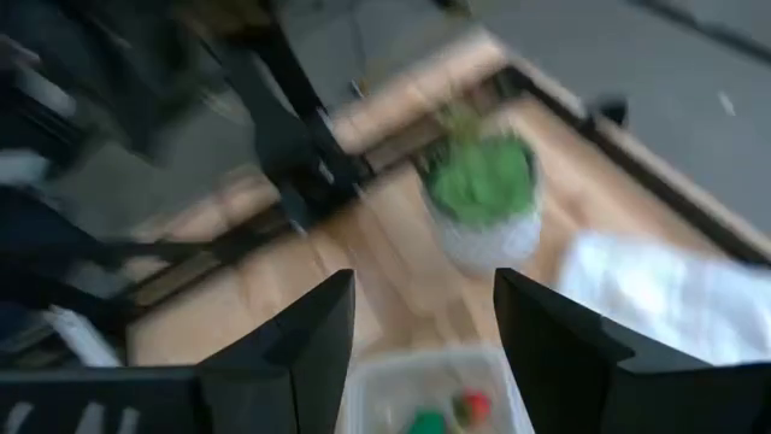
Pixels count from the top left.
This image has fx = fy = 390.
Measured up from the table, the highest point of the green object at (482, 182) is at 161 millimetres.
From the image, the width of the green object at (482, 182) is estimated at 96 millimetres.
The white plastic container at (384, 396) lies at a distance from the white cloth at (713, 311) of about 353 millimetres.
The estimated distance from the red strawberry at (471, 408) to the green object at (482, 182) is 226 millimetres.
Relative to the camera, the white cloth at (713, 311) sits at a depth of 389 millimetres.
